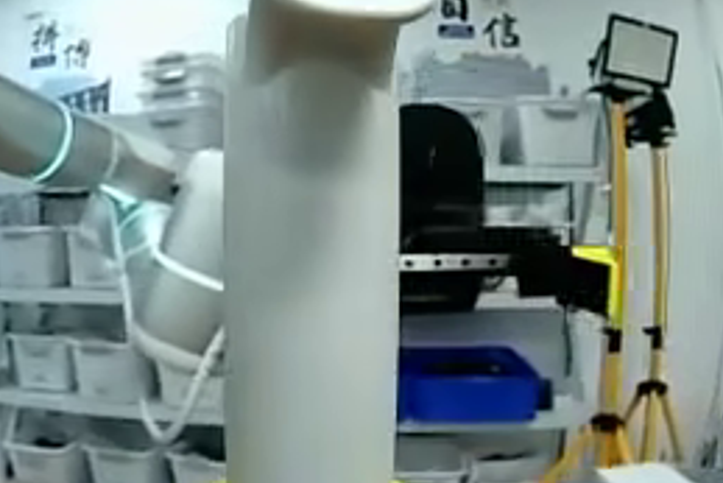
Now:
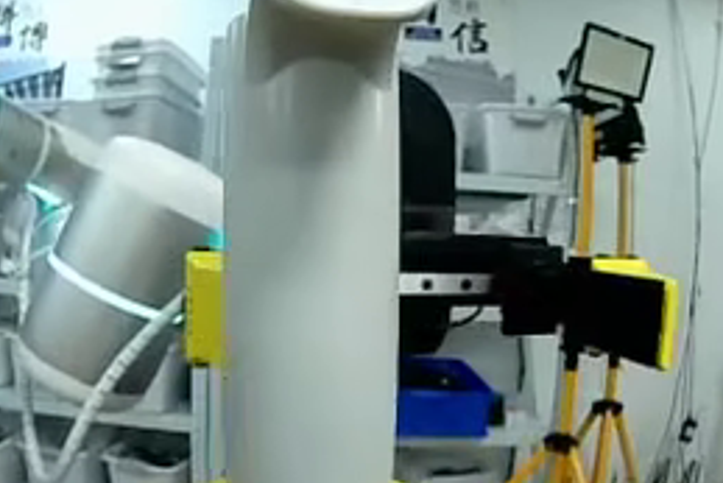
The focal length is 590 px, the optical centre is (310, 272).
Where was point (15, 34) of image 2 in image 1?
[59, 53]
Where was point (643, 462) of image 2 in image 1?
[690, 441]
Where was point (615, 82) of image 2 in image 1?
[642, 69]
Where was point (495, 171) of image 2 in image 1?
[532, 162]
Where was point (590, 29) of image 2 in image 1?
[614, 19]
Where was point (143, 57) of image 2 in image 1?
[188, 70]
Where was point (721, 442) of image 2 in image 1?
out of view
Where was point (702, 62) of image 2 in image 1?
out of view
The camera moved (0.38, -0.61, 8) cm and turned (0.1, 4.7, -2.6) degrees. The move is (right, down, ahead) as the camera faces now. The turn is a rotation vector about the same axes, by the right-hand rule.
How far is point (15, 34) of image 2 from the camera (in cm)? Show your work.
In image 1: (59, 53)
Lens distortion: too large to triangulate
Depth by eye ≈ 241.2 cm
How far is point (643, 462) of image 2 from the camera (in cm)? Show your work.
In image 1: (690, 441)
Lens distortion: too large to triangulate
Depth by eye ≈ 228.4 cm
